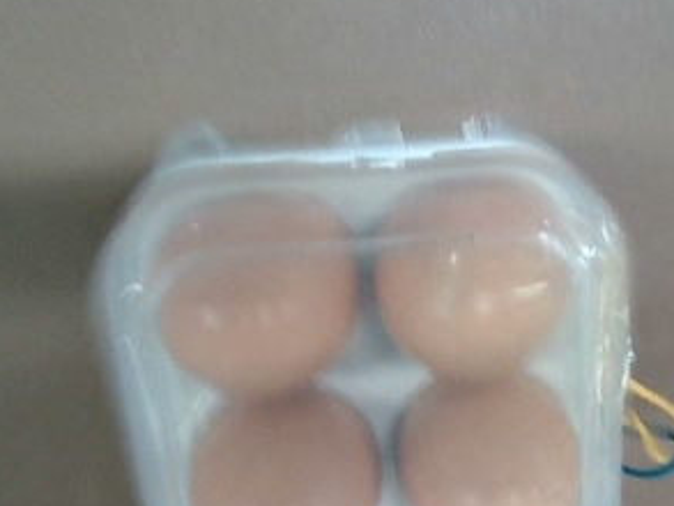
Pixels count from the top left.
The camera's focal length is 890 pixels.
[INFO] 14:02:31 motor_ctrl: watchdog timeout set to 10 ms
Q: From the camera, how far is the point at 495,47 in cm? No need to be exact.
A: 22cm
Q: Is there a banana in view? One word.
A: No
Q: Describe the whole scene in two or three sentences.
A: A clear plastic carton with brown eggs sits against a plain grayish-brown surface, with four eggs at least partly in view. Thin yellow and dark teal strands stick out at the right edge. The picture is somewhat blurry.
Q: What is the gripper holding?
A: Nothing that can be seen; no gripper is in view.
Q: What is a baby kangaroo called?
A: A joey
Q: Depth reading at the box seen at 366,401 in cm? No need to be exact.
A: 20cm
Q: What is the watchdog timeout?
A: The watchdog timeout is 10 ms.
